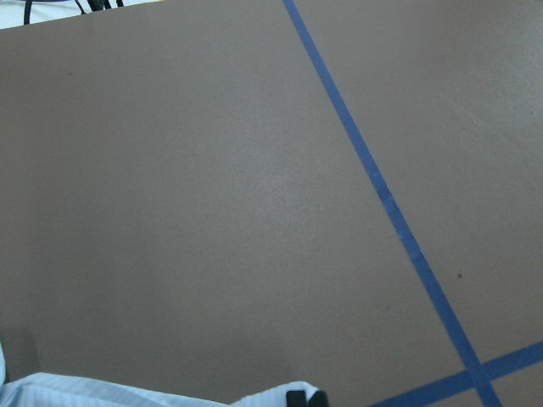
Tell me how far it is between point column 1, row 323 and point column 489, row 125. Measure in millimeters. Around 381 mm.
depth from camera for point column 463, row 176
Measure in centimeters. Around 29.7 cm.
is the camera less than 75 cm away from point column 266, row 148 Yes.
